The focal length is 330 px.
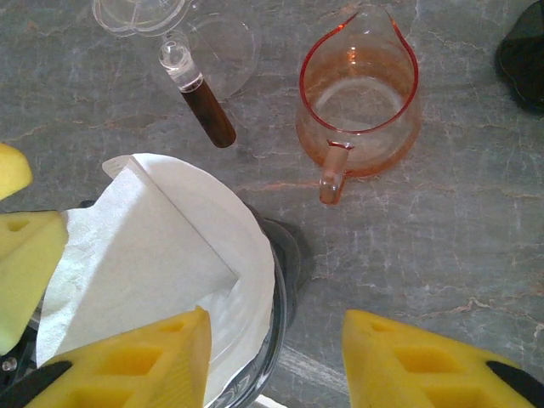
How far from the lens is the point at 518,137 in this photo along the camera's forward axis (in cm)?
26.4

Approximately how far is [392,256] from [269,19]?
10.02 inches

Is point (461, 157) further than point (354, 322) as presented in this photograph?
Yes

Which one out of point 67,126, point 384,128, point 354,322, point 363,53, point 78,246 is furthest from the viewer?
point 67,126

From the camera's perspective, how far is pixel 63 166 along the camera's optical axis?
0.368 meters

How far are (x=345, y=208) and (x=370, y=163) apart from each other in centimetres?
4.6

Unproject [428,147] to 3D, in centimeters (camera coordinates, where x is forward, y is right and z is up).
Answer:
(28.0, 13.0, 4.5)

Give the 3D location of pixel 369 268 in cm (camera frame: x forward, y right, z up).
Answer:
(28.1, 8.0, -5.7)

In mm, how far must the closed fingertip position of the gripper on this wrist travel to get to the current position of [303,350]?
217

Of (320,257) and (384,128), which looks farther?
(320,257)

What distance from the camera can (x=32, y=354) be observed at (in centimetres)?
35.0

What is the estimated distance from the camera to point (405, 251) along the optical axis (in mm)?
276

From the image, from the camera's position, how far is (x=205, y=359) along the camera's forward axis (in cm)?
8.6

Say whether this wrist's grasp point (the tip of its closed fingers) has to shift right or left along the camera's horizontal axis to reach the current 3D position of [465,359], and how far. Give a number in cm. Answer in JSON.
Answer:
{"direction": "right", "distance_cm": 3.7}

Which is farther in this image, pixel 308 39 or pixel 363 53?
pixel 308 39

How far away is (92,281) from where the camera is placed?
128 millimetres

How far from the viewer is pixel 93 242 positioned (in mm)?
125

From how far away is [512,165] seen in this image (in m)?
0.263

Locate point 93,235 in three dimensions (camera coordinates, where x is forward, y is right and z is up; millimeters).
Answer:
(125, -69, -13)

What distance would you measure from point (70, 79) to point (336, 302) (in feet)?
1.243

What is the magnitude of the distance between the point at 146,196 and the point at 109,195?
13 mm

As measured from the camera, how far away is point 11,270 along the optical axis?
89 millimetres

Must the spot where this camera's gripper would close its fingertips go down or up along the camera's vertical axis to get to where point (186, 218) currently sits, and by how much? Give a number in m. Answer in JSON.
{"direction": "up", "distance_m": 0.028}

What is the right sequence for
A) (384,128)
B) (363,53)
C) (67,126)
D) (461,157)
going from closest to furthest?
(384,128), (363,53), (461,157), (67,126)

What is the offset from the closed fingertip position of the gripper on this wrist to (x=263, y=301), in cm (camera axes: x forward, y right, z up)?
(3.3, -0.5, -0.3)

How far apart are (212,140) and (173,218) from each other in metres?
0.155

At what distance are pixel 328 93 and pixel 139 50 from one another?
0.215 m
